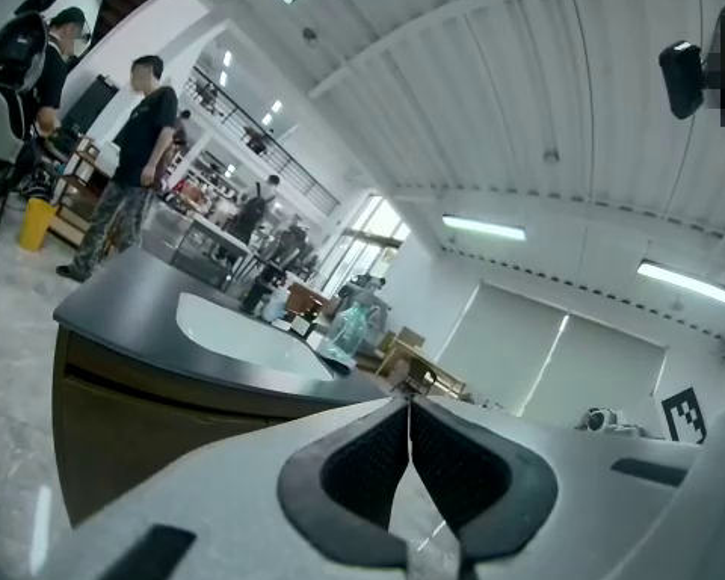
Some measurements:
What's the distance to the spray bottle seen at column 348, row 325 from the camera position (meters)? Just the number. 0.84
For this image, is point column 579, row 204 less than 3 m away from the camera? Yes
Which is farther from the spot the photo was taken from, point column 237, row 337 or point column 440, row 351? point column 440, row 351
